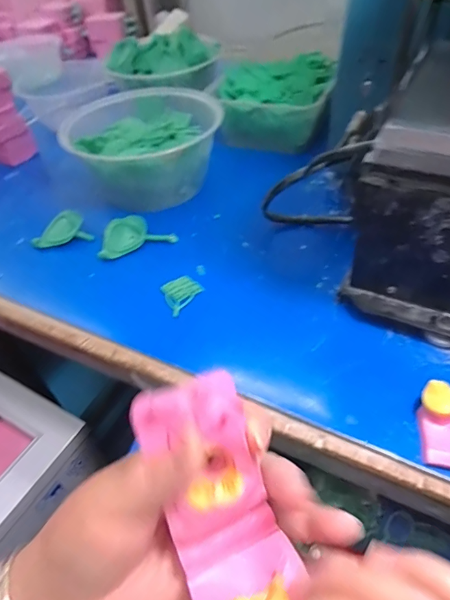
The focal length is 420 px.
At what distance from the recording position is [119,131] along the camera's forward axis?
0.469m

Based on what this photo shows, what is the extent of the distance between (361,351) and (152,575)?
19.7 centimetres

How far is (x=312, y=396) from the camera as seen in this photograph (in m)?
0.287

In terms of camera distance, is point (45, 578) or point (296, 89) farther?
point (296, 89)

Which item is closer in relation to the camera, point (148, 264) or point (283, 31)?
point (148, 264)

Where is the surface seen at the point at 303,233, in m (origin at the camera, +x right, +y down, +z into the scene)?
(0.076, -0.064, 0.407)

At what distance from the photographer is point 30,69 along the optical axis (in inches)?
26.39

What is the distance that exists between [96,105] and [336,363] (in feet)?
1.283

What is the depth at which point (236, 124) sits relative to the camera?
507mm

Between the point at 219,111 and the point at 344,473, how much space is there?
1.161ft

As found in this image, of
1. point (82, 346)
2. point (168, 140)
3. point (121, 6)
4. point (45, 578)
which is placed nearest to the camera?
point (45, 578)

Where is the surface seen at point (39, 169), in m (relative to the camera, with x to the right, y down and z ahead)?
(-0.240, -0.169, 0.546)

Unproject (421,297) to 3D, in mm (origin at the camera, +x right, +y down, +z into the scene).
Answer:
(144, -2, 308)

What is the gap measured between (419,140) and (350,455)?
0.184 m

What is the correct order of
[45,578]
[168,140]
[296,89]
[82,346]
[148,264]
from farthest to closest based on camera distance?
[296,89]
[168,140]
[148,264]
[82,346]
[45,578]

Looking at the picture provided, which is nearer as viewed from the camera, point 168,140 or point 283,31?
point 168,140

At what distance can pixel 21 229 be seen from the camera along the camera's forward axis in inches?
17.83

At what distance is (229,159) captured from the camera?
0.473 meters

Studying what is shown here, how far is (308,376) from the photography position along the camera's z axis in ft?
0.975

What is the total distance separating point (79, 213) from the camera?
17.04 inches

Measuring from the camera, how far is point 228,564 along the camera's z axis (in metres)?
0.180

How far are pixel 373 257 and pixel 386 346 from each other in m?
0.066

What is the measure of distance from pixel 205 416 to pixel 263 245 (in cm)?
24.8
